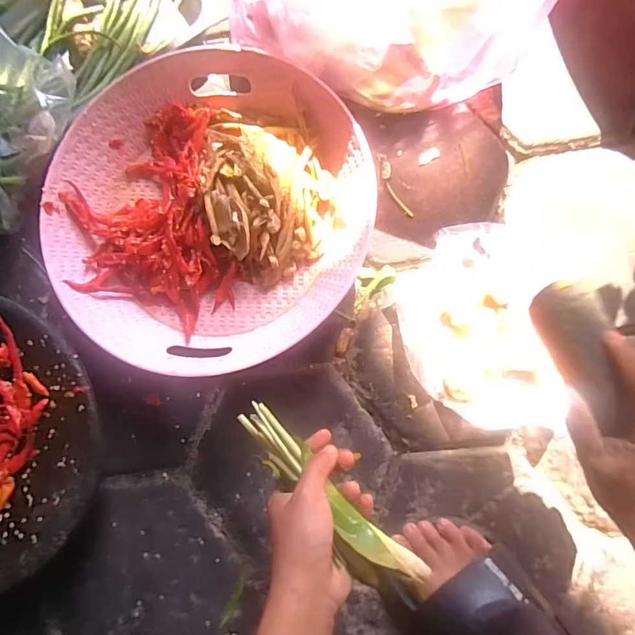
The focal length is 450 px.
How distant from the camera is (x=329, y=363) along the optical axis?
0.504 m

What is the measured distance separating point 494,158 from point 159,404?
453 millimetres

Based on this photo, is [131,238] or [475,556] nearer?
[475,556]

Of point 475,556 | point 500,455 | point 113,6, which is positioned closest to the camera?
point 475,556

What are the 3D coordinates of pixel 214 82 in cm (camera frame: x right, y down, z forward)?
(-12.1, -27.7, 53.2)

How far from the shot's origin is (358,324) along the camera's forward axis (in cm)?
50.8

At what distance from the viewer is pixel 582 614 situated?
441 millimetres

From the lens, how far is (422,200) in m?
0.501

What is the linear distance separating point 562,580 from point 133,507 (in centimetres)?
44.8

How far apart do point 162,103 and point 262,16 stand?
144 millimetres

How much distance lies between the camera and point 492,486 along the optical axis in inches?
18.50

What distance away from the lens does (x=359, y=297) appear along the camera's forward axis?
520 millimetres

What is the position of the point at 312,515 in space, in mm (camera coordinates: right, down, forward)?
(-3, 140, 320)

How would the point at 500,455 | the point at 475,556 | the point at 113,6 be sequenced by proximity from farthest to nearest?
the point at 113,6
the point at 500,455
the point at 475,556

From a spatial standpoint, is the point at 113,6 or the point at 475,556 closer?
the point at 475,556

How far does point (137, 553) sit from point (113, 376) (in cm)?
19.1

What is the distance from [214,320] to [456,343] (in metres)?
0.262

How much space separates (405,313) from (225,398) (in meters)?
0.220

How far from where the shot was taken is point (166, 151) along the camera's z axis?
1.714 ft

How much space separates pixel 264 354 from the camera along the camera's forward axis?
436 millimetres

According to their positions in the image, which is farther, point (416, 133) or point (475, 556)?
point (416, 133)

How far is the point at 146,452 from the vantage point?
1.635ft

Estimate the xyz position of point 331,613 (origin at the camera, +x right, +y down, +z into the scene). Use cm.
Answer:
(0.9, 19.7, 30.0)
